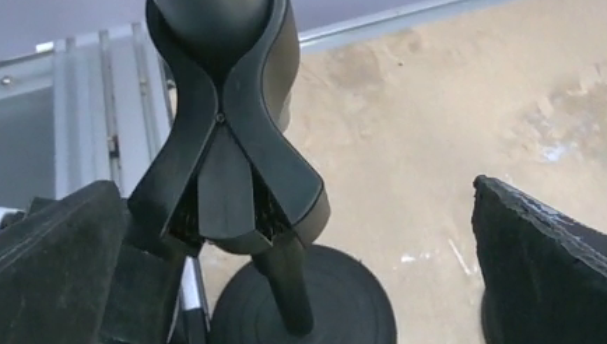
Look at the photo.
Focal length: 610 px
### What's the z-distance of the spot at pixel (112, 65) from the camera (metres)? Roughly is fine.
About 0.51 metres.

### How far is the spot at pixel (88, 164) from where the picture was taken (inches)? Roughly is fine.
The camera is 18 inches from the spot at pixel (88, 164).

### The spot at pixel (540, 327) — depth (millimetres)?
Around 108 millimetres.

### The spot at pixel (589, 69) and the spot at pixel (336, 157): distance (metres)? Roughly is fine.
It comes to 0.21 metres.

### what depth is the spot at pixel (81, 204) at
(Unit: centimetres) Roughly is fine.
Roughly 12 centimetres from the viewpoint.

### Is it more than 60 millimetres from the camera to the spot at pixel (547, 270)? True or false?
True.

